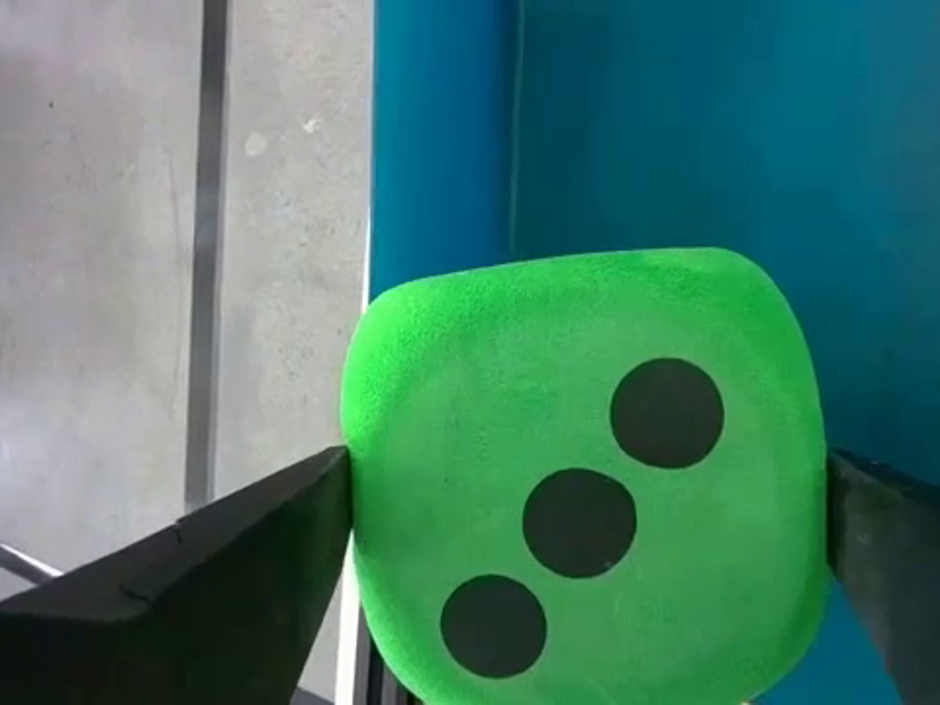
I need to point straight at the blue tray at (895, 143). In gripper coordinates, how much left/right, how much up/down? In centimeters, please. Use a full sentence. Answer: To line the gripper up with the blue tray at (895, 143) in its own frame, it should move 8.7 cm right and 5.2 cm up.
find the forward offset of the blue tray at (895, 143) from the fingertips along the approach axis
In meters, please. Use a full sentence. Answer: For the fingertips to be even with the blue tray at (895, 143), the arm must advance 0.080 m.
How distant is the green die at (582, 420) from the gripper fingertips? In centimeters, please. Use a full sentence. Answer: From the fingertips, the distance to the green die at (582, 420) comes to 1.5 cm.
